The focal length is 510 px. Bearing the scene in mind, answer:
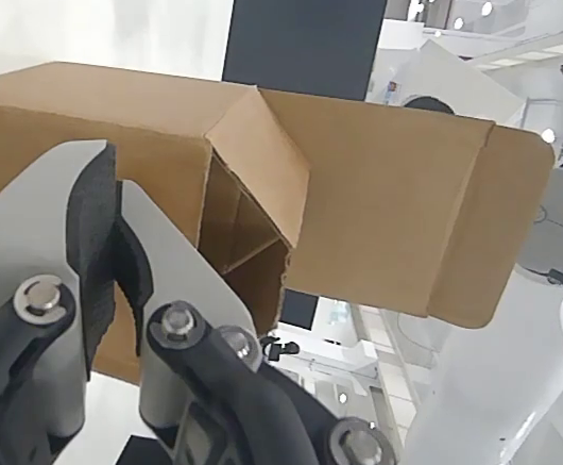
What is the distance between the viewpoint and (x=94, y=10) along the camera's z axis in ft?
0.72

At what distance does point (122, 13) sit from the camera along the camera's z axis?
0.836 ft

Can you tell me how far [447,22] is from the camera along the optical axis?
30.009 feet

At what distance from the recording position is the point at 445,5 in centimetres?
894.4

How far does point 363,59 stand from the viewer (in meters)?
1.14

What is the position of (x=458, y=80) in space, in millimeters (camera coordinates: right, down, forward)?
(370, -329, 1232)

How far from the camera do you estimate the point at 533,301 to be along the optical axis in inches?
16.56

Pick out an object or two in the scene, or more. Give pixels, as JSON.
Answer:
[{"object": "carton", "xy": [380, 220]}]

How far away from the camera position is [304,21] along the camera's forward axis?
3.654 ft

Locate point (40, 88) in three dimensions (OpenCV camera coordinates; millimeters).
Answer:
(-77, -47, 152)

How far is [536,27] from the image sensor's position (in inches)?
360.82
